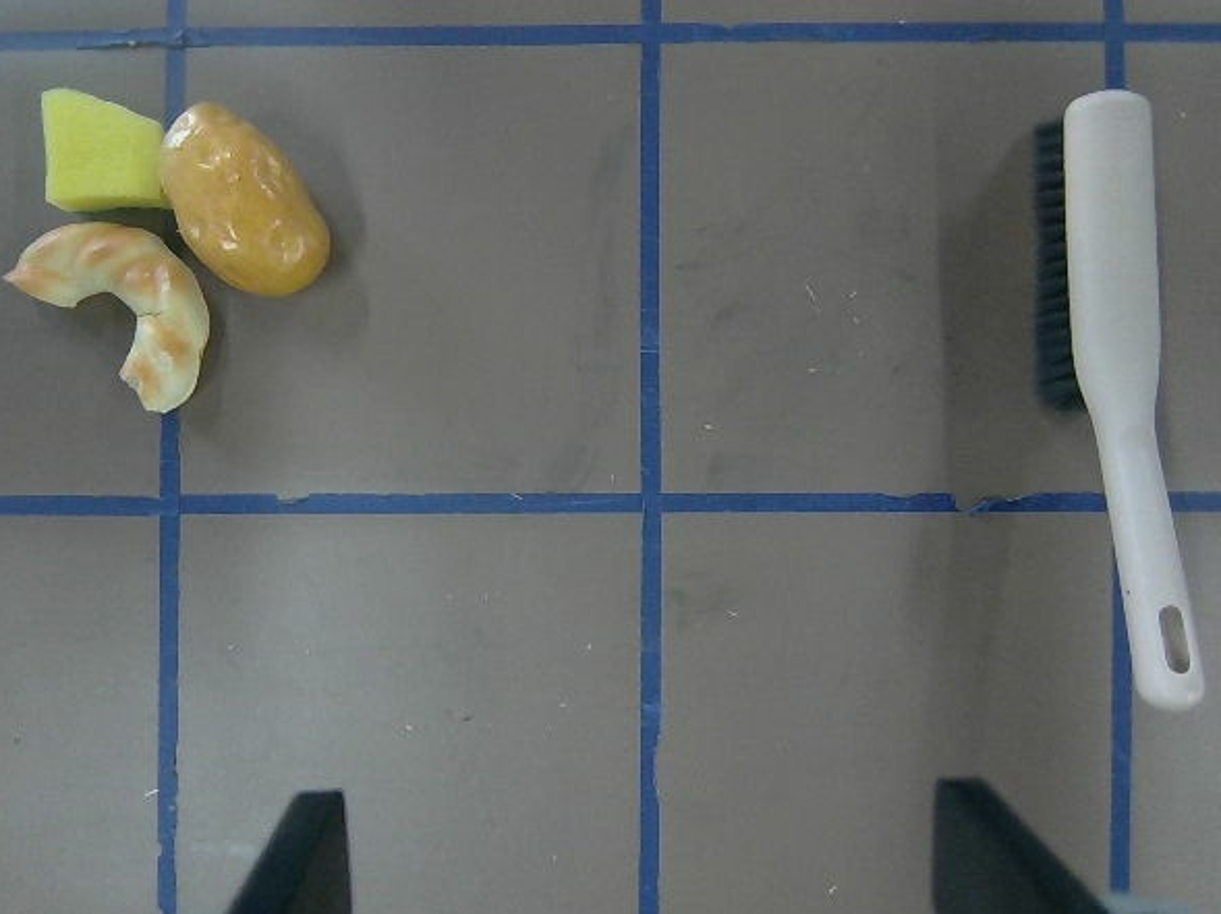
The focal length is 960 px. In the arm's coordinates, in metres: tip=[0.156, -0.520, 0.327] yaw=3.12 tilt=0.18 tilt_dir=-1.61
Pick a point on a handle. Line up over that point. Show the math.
Handle: pixel (1159, 614)
Going straight down, the gripper lands at: (592, 625)
Error right in the image ~ 0.236 m
Error up in the image ~ 0.008 m
Image right, in the arm's axes = (cos(yaw), sin(yaw)) = (cos(3.12), sin(3.12)) = (-1.000, 0.022)
Image up, in the arm's axes = (-sin(yaw), cos(yaw)) = (-0.022, -1.000)
Move = error right * image right + error up * image up = 0.236 * (-1.000, 0.022) + 0.008 * (-0.022, -1.000) = (-0.236, -0.003) m
New position = tip + move = (0.156, -0.520) + (-0.236, -0.003) = (-0.080, -0.523) m
Length of the move = sqrt((-0.236)**2 + (-0.003)**2) = 0.236 m
Lined up before the move (within 0.02 m)? 0.236 >= 0.02, so no
